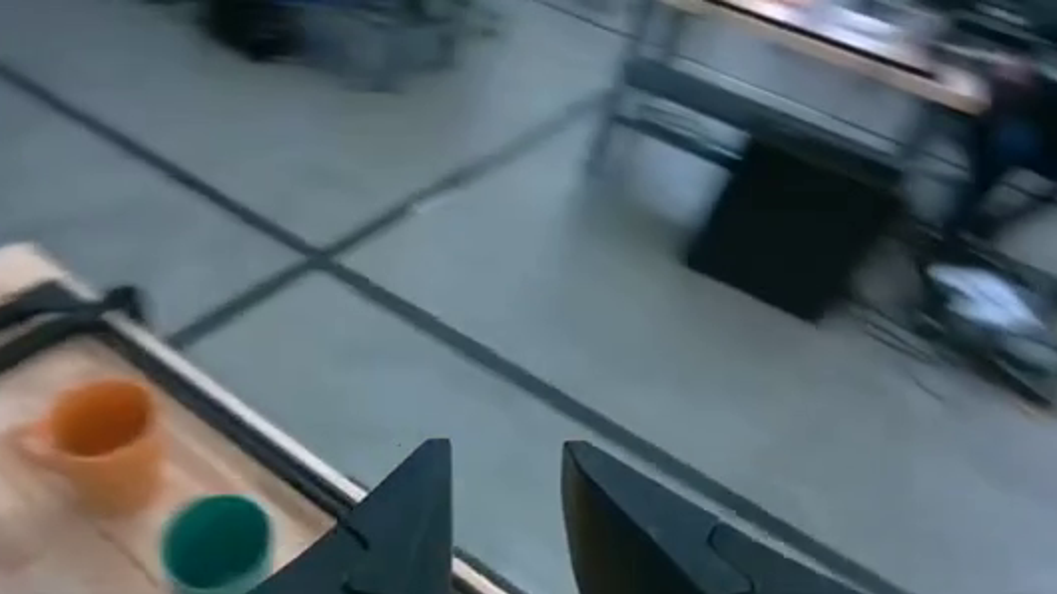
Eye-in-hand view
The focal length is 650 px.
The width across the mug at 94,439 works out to 0.115 m.
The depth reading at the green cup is 0.506 m.
